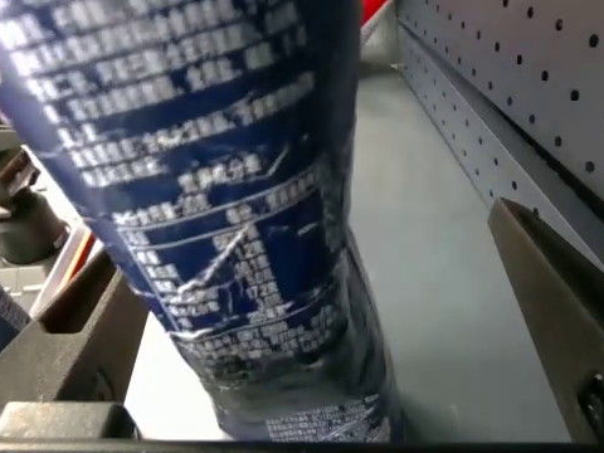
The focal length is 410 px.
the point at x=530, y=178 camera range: 8.8 in
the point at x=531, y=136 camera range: 9.5 in
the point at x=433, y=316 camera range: 9.0 in
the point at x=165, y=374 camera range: 8.9 in
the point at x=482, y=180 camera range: 11.1 in
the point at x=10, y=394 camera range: 2.6 in
